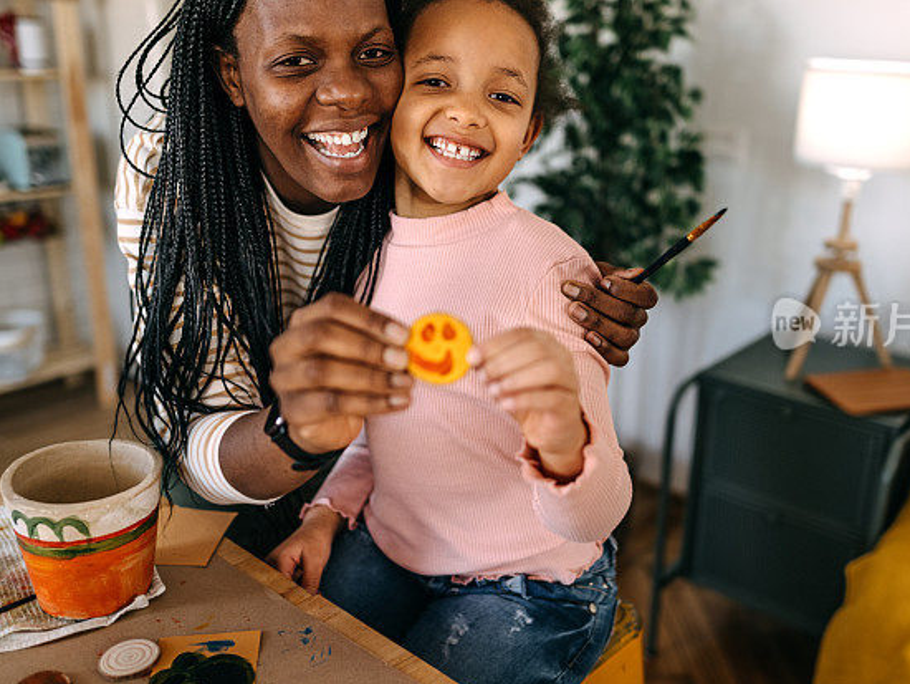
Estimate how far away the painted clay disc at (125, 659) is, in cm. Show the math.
Edge pixels: (97, 664), (160, 653)
Physical size ≈ 5.5 cm
Size in pixels = √((160 − 97)² + (664 − 653)²) = 64 px
Focal length ≈ 850 px
Distance = focal length × physical size / size in pixels = 850 × 5.5 / 64 = 73.0 cm
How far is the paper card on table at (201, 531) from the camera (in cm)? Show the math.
Edge pixels: (159, 514), (237, 514)
Physical size ≈ 8.4 cm
Size in pixels = 237 − 159 = 78 px
Distance = focal length × physical size / size in pixels = 850 × 8.4 / 78 = 91.5 cm
